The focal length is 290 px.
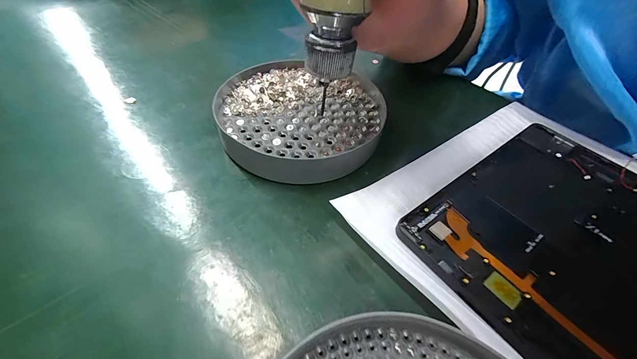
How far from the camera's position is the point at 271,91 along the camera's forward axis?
8.50 inches

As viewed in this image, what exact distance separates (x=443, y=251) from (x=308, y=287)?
0.069m

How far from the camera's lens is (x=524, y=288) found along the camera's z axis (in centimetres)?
13.4

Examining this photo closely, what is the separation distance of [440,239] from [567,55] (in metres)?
0.279

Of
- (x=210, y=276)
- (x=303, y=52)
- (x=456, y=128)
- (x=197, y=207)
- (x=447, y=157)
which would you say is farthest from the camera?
(x=303, y=52)

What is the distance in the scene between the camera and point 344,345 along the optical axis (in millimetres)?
112

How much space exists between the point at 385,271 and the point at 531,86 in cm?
29.2

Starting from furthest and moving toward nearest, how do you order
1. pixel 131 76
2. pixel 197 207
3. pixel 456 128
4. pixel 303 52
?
pixel 303 52 → pixel 131 76 → pixel 456 128 → pixel 197 207

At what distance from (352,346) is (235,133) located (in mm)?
139

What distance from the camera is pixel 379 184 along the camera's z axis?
0.177 meters

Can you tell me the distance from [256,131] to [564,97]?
30.8 centimetres

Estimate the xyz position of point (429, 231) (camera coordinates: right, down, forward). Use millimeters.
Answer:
(58, 27, 151)

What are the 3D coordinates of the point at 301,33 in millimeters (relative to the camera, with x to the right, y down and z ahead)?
(-19, -163, 325)

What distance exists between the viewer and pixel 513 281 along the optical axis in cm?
13.7

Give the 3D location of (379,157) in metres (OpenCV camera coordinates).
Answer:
(0.041, -0.015, 0.192)

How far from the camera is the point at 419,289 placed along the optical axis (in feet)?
0.431

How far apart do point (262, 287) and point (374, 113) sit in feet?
0.457

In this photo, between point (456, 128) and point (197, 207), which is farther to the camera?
point (456, 128)

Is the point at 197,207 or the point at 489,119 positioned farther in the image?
the point at 489,119

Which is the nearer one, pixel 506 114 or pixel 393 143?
pixel 393 143

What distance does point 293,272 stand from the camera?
140 mm

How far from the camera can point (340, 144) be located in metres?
0.187

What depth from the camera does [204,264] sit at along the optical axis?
0.456 feet
